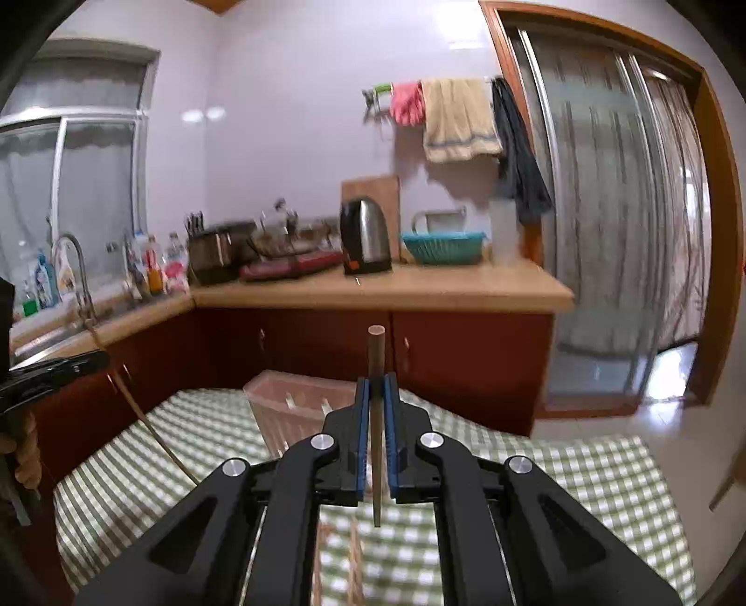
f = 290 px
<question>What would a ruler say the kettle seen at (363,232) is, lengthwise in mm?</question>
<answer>around 219 mm</answer>
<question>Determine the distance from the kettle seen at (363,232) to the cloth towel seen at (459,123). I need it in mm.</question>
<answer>around 590 mm</answer>
